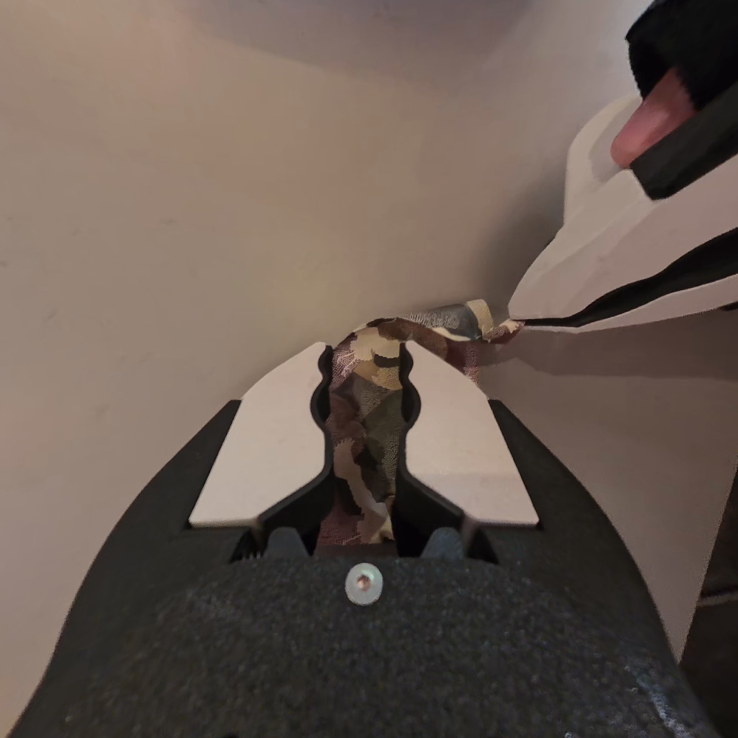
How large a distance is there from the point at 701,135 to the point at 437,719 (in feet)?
0.359

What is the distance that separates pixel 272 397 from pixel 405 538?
0.303 ft

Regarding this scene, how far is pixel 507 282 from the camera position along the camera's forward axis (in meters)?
0.149

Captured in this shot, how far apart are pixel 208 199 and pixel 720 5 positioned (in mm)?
182

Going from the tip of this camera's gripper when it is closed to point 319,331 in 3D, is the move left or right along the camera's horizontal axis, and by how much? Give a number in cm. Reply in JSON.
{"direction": "left", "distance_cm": 2.3}

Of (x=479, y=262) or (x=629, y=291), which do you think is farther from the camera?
(x=479, y=262)

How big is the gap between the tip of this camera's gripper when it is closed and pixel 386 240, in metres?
0.056

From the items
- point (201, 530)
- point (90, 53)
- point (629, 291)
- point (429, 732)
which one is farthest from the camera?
point (90, 53)

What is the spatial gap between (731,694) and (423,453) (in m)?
0.215

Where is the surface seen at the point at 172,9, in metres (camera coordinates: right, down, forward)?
(-0.110, -0.202, 0.174)

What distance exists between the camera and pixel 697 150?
0.063 meters

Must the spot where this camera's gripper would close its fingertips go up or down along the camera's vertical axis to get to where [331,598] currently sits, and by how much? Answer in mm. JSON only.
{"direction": "down", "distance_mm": 45}

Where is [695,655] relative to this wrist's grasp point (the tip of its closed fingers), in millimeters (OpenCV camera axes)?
(161, 150, 8)

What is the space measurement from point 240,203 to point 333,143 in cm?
5.7

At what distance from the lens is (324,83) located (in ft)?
0.540

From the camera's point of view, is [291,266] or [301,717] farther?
[291,266]

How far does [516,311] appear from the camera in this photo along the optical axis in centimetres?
11.8

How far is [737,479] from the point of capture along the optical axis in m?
0.147

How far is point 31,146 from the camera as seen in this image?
16.9cm

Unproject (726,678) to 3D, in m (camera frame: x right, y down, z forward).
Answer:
(0.168, 0.146, 0.146)

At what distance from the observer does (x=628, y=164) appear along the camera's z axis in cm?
8.4

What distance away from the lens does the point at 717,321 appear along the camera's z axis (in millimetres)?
141

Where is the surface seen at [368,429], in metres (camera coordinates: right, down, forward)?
(0.000, 0.028, 0.145)

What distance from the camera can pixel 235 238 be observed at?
0.158 metres

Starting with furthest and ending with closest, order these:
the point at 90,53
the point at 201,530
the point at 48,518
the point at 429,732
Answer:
the point at 90,53 > the point at 48,518 > the point at 201,530 > the point at 429,732

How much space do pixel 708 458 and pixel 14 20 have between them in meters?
0.427

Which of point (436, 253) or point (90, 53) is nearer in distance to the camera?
point (436, 253)
